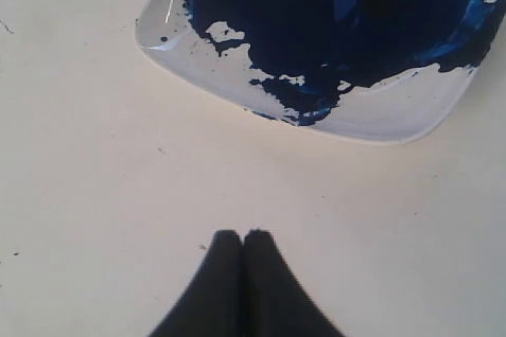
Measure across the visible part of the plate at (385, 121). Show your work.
True size: about 24.1 cm
Edge pixels: (136, 20), (501, 20)
Size in pixels = 501 - 136 = 365 px
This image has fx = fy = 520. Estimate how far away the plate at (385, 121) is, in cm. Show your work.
Distance = focal length * true size / size in pixels = 520 * 24.1 / 365 = 34.3 cm
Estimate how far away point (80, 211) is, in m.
0.354
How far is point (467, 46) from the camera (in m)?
0.324
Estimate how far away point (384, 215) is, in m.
0.304
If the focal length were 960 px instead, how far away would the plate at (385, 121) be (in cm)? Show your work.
Distance = focal length * true size / size in pixels = 960 * 24.1 / 365 = 63.4 cm
